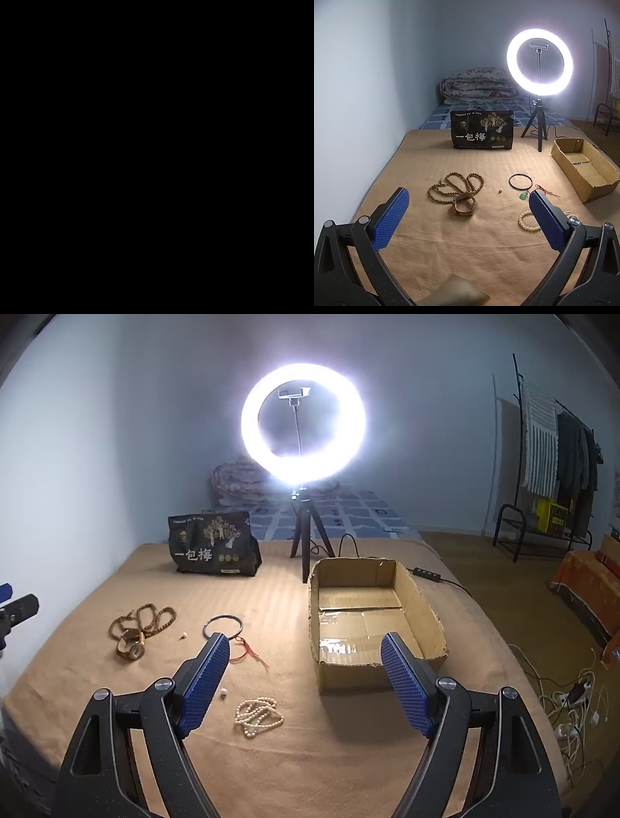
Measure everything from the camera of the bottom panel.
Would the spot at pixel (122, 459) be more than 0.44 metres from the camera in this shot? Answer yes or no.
Yes
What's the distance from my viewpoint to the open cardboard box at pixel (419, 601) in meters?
0.345 metres
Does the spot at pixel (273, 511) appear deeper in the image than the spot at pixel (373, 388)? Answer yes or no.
No
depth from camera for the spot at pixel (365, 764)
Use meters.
0.185 metres
